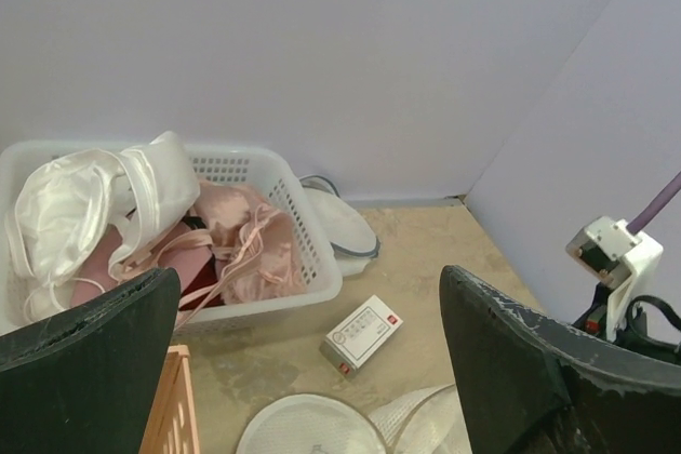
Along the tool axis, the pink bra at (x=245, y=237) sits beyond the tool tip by 0.22 metres.
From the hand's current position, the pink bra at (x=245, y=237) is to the left.
